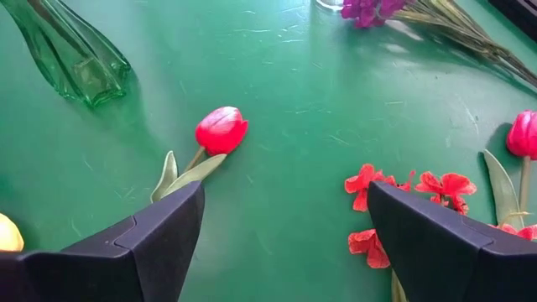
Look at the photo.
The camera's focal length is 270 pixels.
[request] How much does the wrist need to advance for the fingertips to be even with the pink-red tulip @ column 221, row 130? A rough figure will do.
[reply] Along where the gripper points, the separation between its tips and the pink-red tulip @ column 221, row 130 is 0.11 metres.
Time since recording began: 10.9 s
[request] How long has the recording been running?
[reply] 10.9 seconds
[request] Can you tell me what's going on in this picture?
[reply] A two-fingered gripper is held over a scratched green surface scattered with tulips, other red and purple flowers, and a green glass vase.
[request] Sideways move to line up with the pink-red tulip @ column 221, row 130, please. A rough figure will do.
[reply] In the left-right direction, the pink-red tulip @ column 221, row 130 is displaced from the claw by 0.05 metres to the left.
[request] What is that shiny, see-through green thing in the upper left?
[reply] It looks like a green glass vase.
